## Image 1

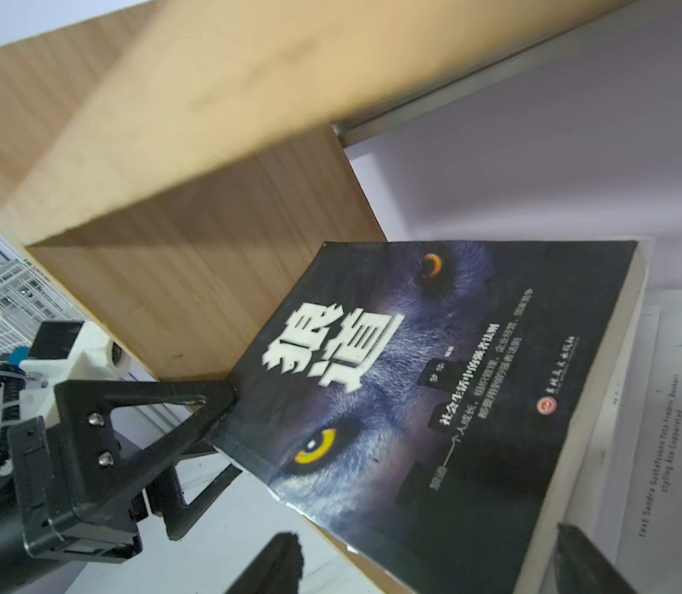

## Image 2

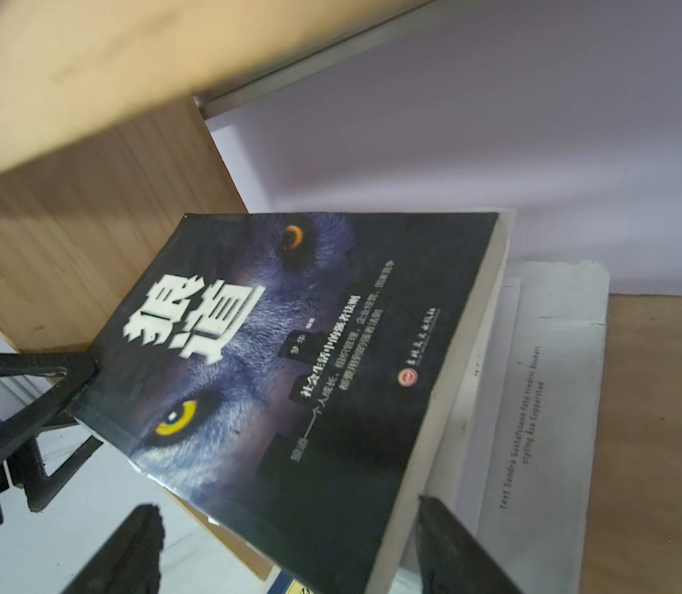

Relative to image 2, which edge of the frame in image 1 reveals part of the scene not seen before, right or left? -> left
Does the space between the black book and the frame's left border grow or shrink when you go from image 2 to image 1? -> grow
